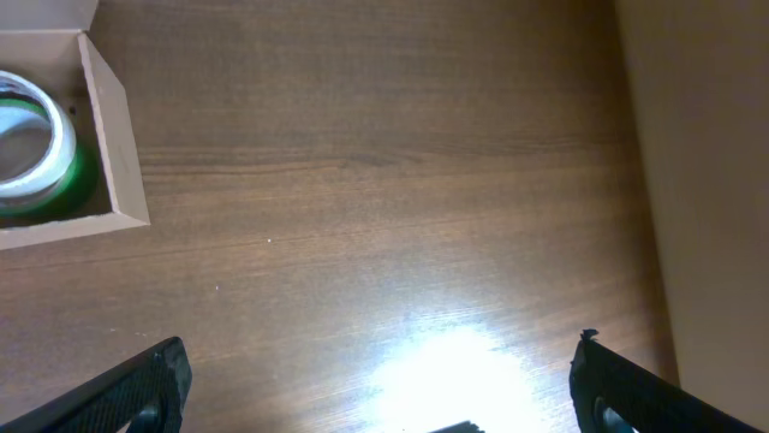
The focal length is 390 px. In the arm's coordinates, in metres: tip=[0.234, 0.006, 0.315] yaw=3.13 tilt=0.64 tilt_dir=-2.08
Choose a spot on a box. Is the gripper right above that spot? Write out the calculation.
Box: at (49, 53)
Going straight down, the gripper lands at: (275, 285)
Offset right in the image ≈ -0.182 m
Offset up in the image ≈ 0.181 m
Image right, in the arm's axes = (cos(yaw), sin(yaw)) = (cos(3.13), sin(3.13)) = (-1.000, 0.012)
Image up, in the arm's axes = (-sin(yaw), cos(yaw)) = (-0.012, -1.000)
Move = offset right × image right + offset up × image up = -0.182 × (-1.000, 0.012) + 0.181 × (-0.012, -1.000) = (0.180, -0.183) m
Goal = tip + move = (0.234, 0.006) + (0.180, -0.183) = (0.414, -0.177) m
Distance to move = √(0.180² + (-0.183)²) = 0.257 m
Lined up (within 0.02 m)? 0.257 ≥ 0.02, so no
